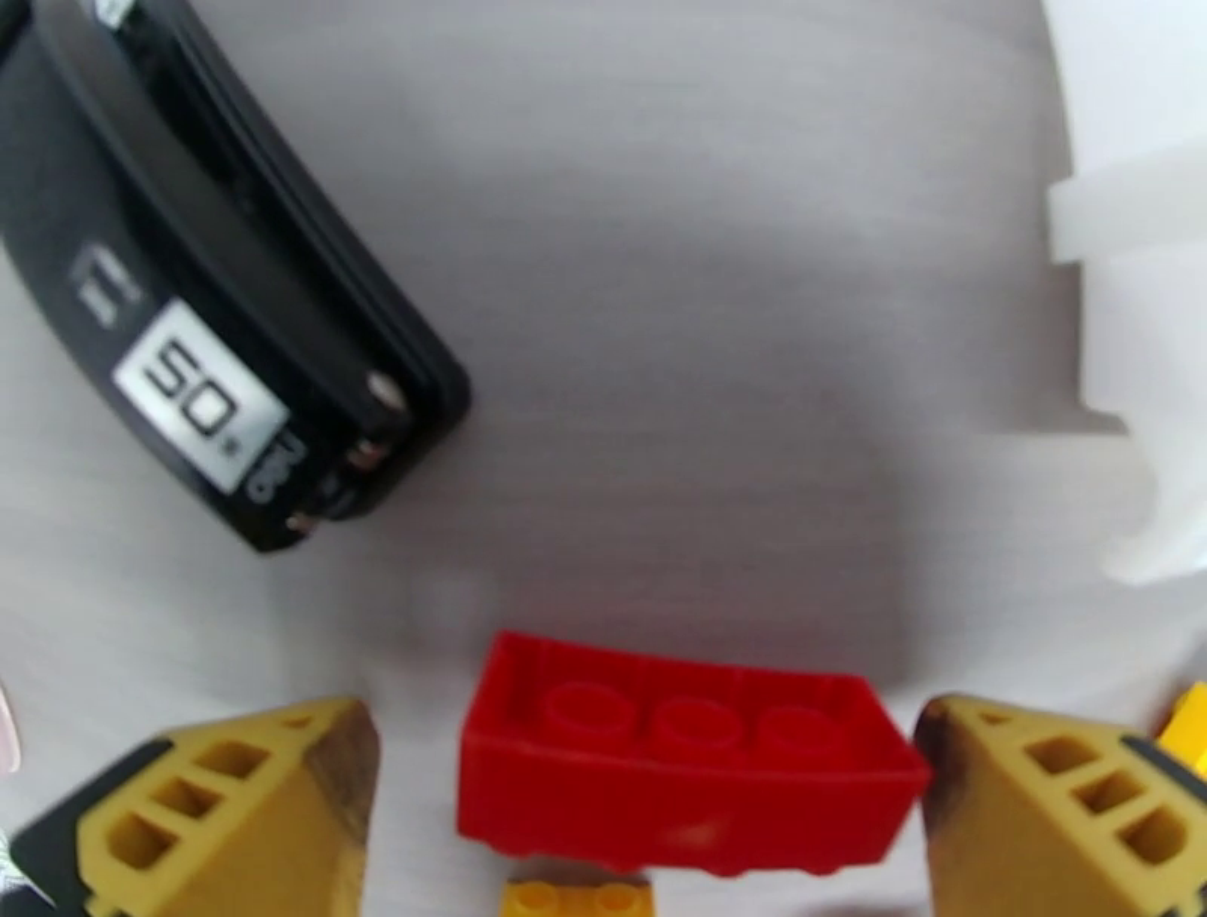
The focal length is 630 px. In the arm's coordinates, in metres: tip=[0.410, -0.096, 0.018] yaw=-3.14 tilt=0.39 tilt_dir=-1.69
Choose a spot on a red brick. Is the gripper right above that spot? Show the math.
Red brick: pixel (687, 769)
Going straight down, the gripper lands at: (649, 746)
Offset right in the picture ≈ 0.002 m
Offset up in the picture ≈ 0.011 m (as if seen from straight overhead; perspective puts the point's pixel below the landing spot)
Picture right, in the arm's axes = (cos(yaw), sin(yaw)) = (cos(-3.14), sin(-3.14)) = (-1.000, -0.002)
Picture up, in the arm's axes = (-sin(yaw), cos(yaw)) = (0.002, -1.000)
Move = offset right × picture right + offset up × picture up = 0.002 × (-1.000, -0.002) + 0.011 × (0.002, -1.000) = (-0.002, -0.011) m
Target = tip + move = (0.410, -0.096) + (-0.002, -0.011) = (0.408, -0.107) m
Length of the move = √((-0.002)² + (-0.011)²) = 0.011 m
Lined up (within 0.02 m)? 0.011 < 0.02, so yes
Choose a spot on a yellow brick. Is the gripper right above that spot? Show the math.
Yellow brick: pixel (578, 899)
Going straight down, the gripper lands at: (649, 746)
Offset right in the picture ≈ -0.013 m
Offset up in the picture ≈ -0.047 m
Picture right, in the arm's axes = (cos(yaw), sin(yaw)) = (cos(-3.14), sin(-3.14)) = (-1.000, -0.002)
Picture up, in the arm's axes = (-sin(yaw), cos(yaw)) = (0.002, -1.000)
Move = offset right × picture right + offset up × picture up = -0.013 × (-1.000, -0.002) + (-0.047) × (0.002, -1.000) = (0.013, 0.047) m
Target = tip + move = (0.410, -0.096) + (0.013, 0.047) = (0.423, -0.049) m
Length of the move = √(0.013² + 0.047²) = 0.049 m
Lined up (within 0.02 m)? 0.049 ≥ 0.02, so no
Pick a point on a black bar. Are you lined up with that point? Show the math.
Black bar: pixel (211, 287)
Going straight down, the gripper lands at: (649, 746)
Offset right in the picture ≈ -0.048 m
Offset up in the picture ≈ 0.066 m
Picture right, in the arm's axes = (cos(yaw), sin(yaw)) = (cos(-3.14), sin(-3.14)) = (-1.000, -0.002)
Picture up, in the arm's axes = (-sin(yaw), cos(yaw)) = (0.002, -1.000)
Move = offset right × picture right + offset up × picture up = -0.048 × (-1.000, -0.002) + 0.066 × (0.002, -1.000) = (0.048, -0.066) m
Target = tip + move = (0.410, -0.096) + (0.048, -0.066) = (0.458, -0.162) m
Length of the move = √(0.048² + (-0.066)²) = 0.082 m
Lined up (within 0.02 m)? 0.082 ≥ 0.02, so no
